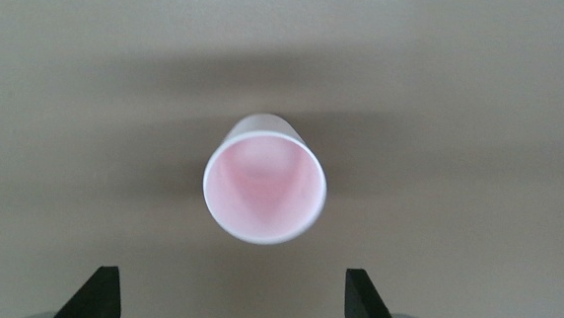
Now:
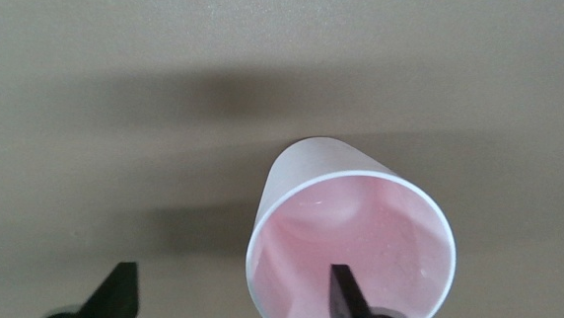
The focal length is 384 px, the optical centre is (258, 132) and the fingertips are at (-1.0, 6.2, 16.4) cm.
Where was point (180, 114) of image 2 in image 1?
[170, 92]
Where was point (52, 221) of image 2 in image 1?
[81, 167]
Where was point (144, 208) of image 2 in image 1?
[145, 159]
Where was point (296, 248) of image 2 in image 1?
[242, 184]
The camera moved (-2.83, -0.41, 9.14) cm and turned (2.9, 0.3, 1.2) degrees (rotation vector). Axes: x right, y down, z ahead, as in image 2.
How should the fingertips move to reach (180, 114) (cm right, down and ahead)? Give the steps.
In image 1: (170, 92)
Lens distortion: small, but the point shifts too little to triangulate reliably
Estimated depth ~ 20.2 cm
Right of the camera = (x - centre x) * depth / focal length = (180 - 258) * 20.2 / 384 = -4.1 cm
Down from the camera = (y - centre y) * depth / focal length = (114 - 132) * 20.2 / 384 = -0.9 cm
Offset = (right, down, depth) - fingertips = (-4.1, -0.9, 20.2) - (-1.0, 6.2, 16.4) = (-3.1, -7.1, 3.8) cm
Between the fingers? no
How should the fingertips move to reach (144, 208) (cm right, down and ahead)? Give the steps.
In image 1: (145, 159)
Lens distortion: small
With the camera's turn undone = (145, 159) rotated by (-2.9, -0.3, -1.2) degrees = (143, 181)
Shift in y = 181 - 208 = -27 px
Pixels from centre = 181 - 132 = 49 px
Depth = (focal length * move down - pixels from centre * move ahead) / shift = (384 * (-0.41) - 49 * 9.14) / (-27) = (-157.44 - 447.86) / (-27) = -605.3 / (-27) = 22.4 cm
Right of the camera = (x - centre x) * depth / focal length = (144 - 258) * 22.4 / 384 = -6.6 cm
Down from the camera = (y - centre y) * depth / focal length = (208 - 132) * 22.4 / 384 = 4.4 cm
Offset = (right, down, depth) - fingertips = (-6.6, 4.4, 22.4) - (-1.0, 6.2, 16.4) = (-5.6, -1.8, 6.0) cm
Between the fingers? no
